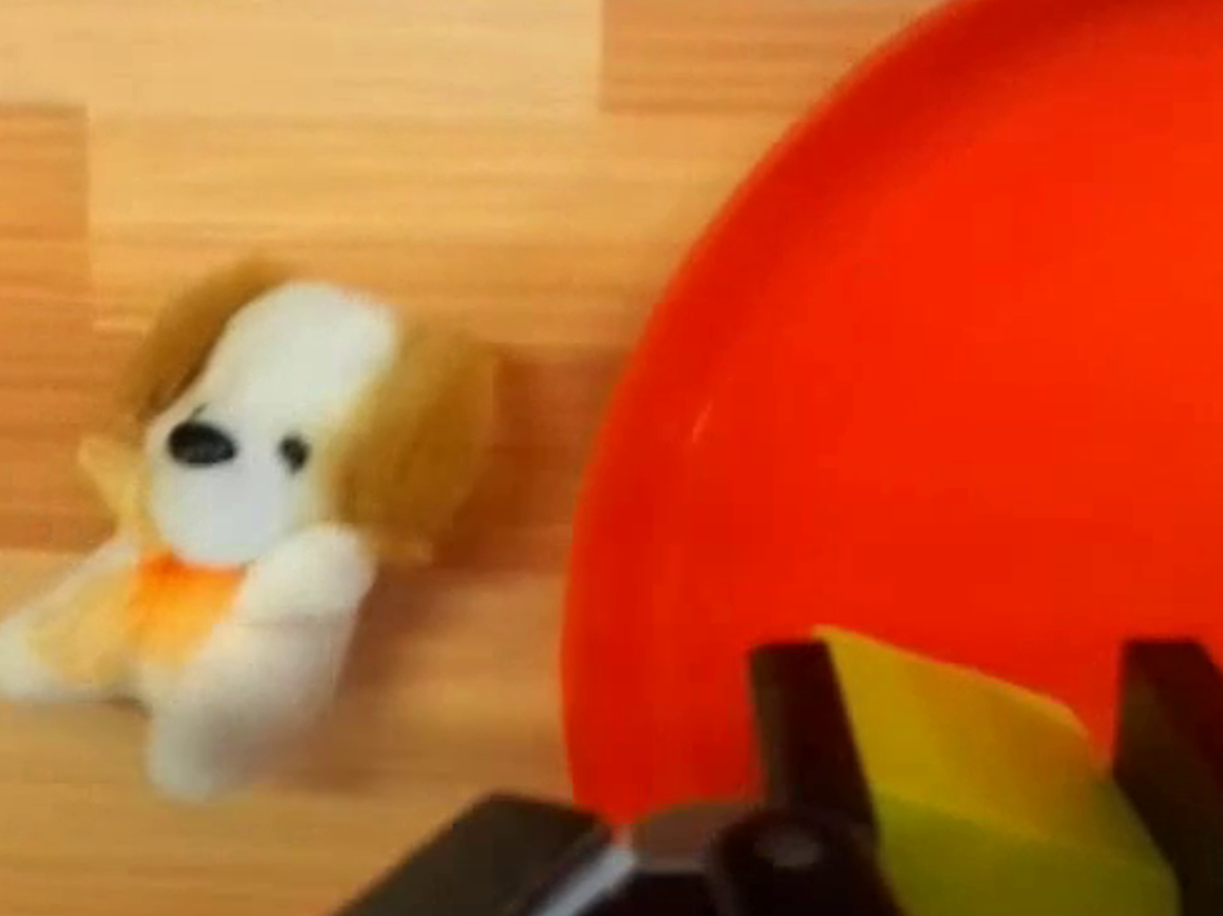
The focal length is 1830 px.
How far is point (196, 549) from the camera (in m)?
0.222
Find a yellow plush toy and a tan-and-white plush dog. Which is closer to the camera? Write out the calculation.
Yellow plush toy: pixel (1019, 887), depth ≈ 15.5 cm
Tan-and-white plush dog: pixel (241, 516), depth ≈ 22.0 cm
Depths: 15.5 < 22.0
Closer: yellow plush toy
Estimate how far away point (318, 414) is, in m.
0.224
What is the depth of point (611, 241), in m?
0.244
